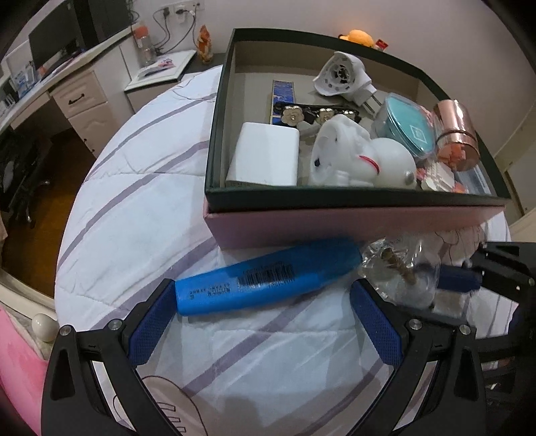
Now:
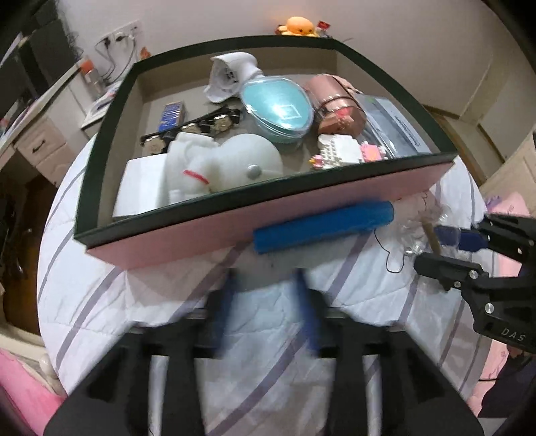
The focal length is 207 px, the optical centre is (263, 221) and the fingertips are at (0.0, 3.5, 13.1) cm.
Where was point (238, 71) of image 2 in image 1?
[356, 74]
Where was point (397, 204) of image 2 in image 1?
[462, 232]
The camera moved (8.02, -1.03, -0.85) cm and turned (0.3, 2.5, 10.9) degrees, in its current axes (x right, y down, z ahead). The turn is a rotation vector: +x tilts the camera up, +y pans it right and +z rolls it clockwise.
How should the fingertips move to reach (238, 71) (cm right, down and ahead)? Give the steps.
In image 1: (356, 74)
Lens distortion: too large to triangulate
Depth ~ 15.9 cm
Right of the camera ~ -2.4 cm
Down from the camera ~ -14.2 cm
Offset = (right, down, depth) - fingertips = (-2.4, -14.2, 15.9) - (0.0, 3.5, 13.1) = (-2.4, -17.7, 2.8) cm
Is that point where the fingertips would close? no
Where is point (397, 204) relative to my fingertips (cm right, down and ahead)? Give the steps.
In image 1: (462, 232)
Lens distortion: too large to triangulate
Depth ~ 14.8 cm
Right of the camera ~ 11.4 cm
Down from the camera ~ -1.4 cm
Offset = (right, down, depth) - fingertips = (11.4, -1.4, 14.8) - (0.0, 3.5, 13.1) = (11.4, -4.9, 1.7) cm
Is that point where the fingertips would close? no
